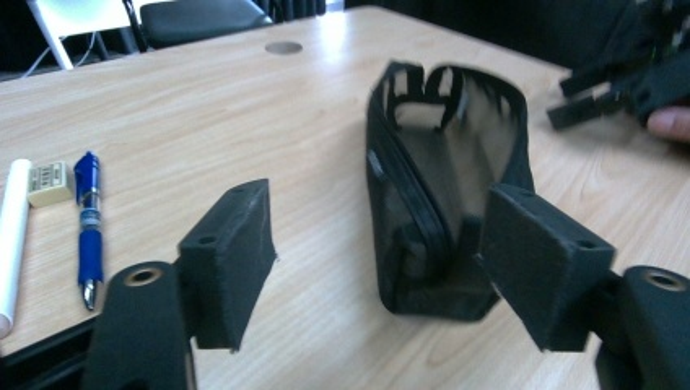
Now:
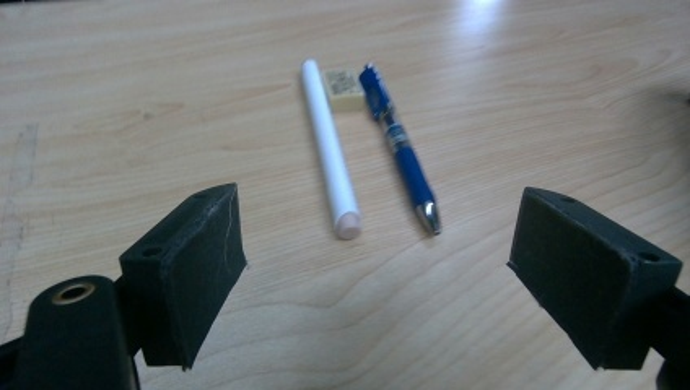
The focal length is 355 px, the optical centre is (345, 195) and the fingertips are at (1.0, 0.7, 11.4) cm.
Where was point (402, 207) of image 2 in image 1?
[75, 290]
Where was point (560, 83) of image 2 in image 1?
[283, 132]
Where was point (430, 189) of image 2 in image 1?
[104, 267]
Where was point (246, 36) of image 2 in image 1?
out of view
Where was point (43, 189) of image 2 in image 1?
out of view
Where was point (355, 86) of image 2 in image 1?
[58, 179]
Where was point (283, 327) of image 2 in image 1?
out of view
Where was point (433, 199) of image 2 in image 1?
[101, 276]
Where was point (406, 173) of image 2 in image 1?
[81, 256]
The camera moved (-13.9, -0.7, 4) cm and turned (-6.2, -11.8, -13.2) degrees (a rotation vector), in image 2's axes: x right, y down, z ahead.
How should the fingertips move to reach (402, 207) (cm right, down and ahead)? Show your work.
Match in image 1: (75, 290)
Lens distortion: small
Without the rotation = (75, 290) rotated by (6.2, 11.8, 13.2) degrees = (170, 194)
Shift in x = 170 - 402 = -232 px
Pixels from centre = 170 - 345 = -175 px
Depth = (focal length * move right - pixels from centre * move ahead) / shift = (355 * (-13.9) - (-175) * 4) / (-232) = (-4934.5 - (-700)) / (-232) = -4234.5 / (-232) = 18.3 cm
Right of the camera = (x - centre x) * depth / focal length = (402 - 345) * 18.3 / 355 = 2.9 cm
Down from the camera = (y - centre y) * depth / focal length = (207 - 195) * 18.3 / 355 = 0.6 cm
Offset = (right, down, depth) - fingertips = (2.9, 0.6, 18.3) - (1.0, 0.7, 11.4) = (1.9, -0.1, 6.9) cm
Would the fingertips close on that exact spot? no
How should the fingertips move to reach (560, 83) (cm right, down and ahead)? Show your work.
Match in image 1: (283, 132)
Lens distortion: small
Without the rotation = (283, 132) rotated by (6.2, 11.8, 13.2) degrees = (376, 88)
Shift in x = 376 - 560 = -184 px
Pixels from centre = 376 - 345 = 31 px
Depth = (focal length * move right - pixels from centre * move ahead) / shift = (355 * (-13.9) - 31 * 4) / (-184) = (-4934.5 - 124) / (-184) = -5058.5 / (-184) = 27.5 cm
Right of the camera ≈ 16.9 cm
Down from the camera ≈ -8.8 cm
Offset = (right, down, depth) - fingertips = (16.9, -8.8, 27.5) - (1.0, 0.7, 11.4) = (15.9, -9.5, 16.1) cm
Would the fingertips close on that exact spot? no
